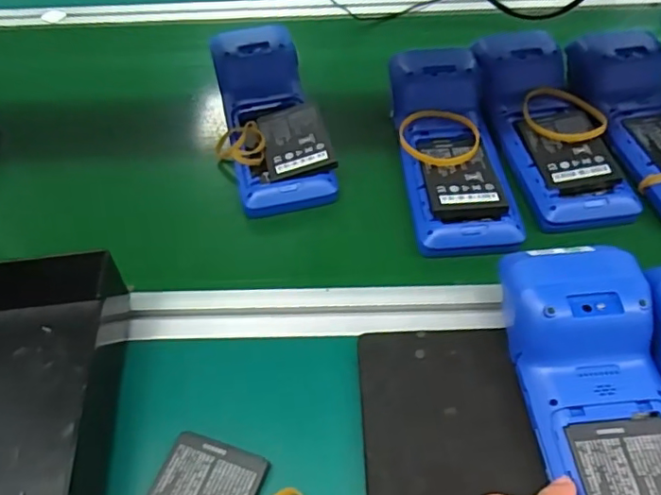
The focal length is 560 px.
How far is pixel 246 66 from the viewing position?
0.54 m

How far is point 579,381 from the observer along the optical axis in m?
0.32

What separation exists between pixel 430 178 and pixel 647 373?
21.0cm

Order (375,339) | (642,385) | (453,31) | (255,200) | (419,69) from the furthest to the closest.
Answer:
(453,31) → (419,69) → (255,200) → (375,339) → (642,385)

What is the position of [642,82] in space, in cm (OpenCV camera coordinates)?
(28.5, -15.1, 51.5)

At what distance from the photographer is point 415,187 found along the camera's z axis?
1.505 feet

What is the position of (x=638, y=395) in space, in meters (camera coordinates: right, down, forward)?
(0.174, 0.084, 0.319)

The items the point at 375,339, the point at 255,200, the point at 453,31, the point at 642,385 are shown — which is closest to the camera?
the point at 642,385

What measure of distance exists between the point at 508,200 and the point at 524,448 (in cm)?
18.9

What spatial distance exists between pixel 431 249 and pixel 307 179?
0.12m

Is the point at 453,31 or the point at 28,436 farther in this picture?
the point at 453,31

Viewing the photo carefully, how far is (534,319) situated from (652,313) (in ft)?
0.24

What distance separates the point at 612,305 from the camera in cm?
32.5

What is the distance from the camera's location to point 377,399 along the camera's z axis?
34.7 centimetres

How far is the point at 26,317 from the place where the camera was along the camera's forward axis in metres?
0.40

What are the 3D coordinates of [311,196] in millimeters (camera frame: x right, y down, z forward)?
(-16, -41, 461)

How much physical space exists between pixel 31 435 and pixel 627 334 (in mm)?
361

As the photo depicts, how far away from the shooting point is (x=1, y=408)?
358 millimetres

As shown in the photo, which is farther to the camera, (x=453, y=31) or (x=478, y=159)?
(x=453, y=31)

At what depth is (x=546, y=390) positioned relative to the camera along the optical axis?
0.32 metres

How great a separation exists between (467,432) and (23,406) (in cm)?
27.7

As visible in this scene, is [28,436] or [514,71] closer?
[28,436]

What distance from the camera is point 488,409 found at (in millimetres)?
339
